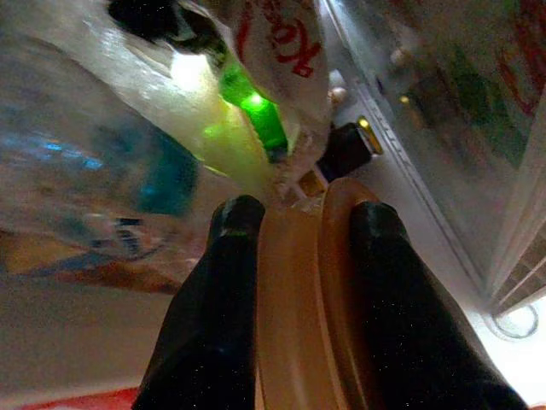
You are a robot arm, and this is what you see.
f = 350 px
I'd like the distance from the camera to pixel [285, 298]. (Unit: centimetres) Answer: ~7.8 centimetres
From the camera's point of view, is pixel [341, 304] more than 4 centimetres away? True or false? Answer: true
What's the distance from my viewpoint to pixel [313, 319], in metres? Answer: ~0.074 metres
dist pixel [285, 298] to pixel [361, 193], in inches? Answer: ~1.8 inches
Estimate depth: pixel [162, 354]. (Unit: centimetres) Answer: ~6.1 centimetres
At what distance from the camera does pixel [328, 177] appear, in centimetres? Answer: ~52.1 centimetres
